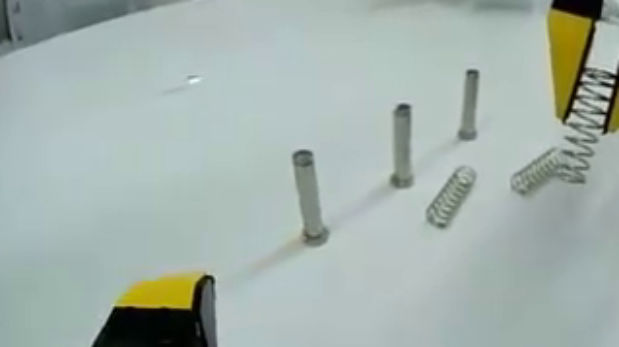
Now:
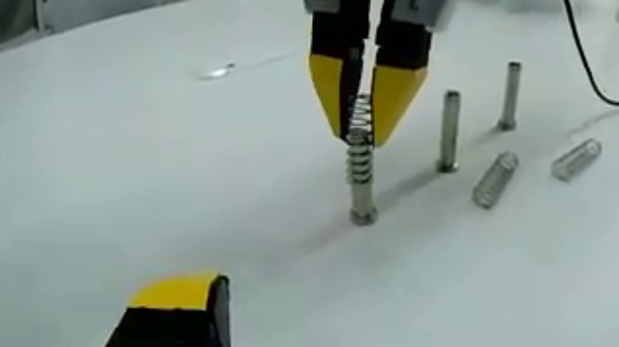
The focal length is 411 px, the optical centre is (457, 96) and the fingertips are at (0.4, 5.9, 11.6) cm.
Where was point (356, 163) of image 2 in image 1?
[302, 184]
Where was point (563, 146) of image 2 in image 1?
[526, 156]
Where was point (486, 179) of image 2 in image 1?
[441, 195]
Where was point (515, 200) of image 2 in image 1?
[472, 216]
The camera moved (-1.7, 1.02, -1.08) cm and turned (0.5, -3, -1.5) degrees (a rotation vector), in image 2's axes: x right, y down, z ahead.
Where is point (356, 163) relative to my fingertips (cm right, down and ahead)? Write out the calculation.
Same point in image 1: (302, 184)
Lens distortion: too large to triangulate
Depth by eye ≈ 21.2 cm
Right of the camera ≈ -5.4 cm
Down from the camera ≈ 3.6 cm
From the fingertips = (right, down, depth) - fingertips = (-5.4, 3.6, 21.2) - (0.4, 5.9, 11.6) = (-5.8, -2.3, 9.6) cm
Between the fingers? no
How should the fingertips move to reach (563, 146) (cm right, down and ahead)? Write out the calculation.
Same point in image 1: (526, 156)
Lens distortion: too large to triangulate
Depth by eye ≈ 33.4 cm
Right of the camera ≈ 8.9 cm
Down from the camera ≈ 4.2 cm
From the fingertips = (right, down, depth) - fingertips = (8.9, 4.2, 33.4) - (0.4, 5.9, 11.6) = (8.5, -1.7, 21.8) cm
Between the fingers? no
